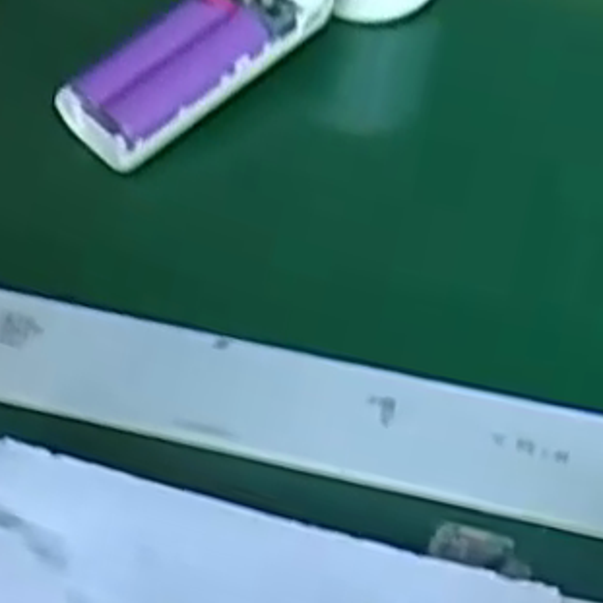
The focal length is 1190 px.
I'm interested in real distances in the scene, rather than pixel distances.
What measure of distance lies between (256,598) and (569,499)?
0.321 ft

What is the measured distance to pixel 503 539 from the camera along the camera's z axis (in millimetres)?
342

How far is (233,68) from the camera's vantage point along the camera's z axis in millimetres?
444

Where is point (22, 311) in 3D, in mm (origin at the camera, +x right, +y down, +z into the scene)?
(-92, 4, 398)

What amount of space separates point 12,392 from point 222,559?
0.101 m

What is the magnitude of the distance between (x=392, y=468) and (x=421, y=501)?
1.4cm

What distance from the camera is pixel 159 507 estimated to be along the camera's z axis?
335mm

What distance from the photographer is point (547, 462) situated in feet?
1.172

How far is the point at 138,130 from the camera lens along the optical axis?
1.421ft

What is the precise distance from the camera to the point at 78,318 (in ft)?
1.303

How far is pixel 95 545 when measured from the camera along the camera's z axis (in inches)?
12.89

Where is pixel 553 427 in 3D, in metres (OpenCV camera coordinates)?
(0.077, 0.039, 0.364)

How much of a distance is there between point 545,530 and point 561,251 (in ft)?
1.226

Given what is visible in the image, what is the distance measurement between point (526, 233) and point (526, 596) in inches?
15.72

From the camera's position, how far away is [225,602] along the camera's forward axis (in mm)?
320

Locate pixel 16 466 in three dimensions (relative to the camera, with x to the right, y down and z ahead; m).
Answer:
(-0.082, 0.047, 0.339)

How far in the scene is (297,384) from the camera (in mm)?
381
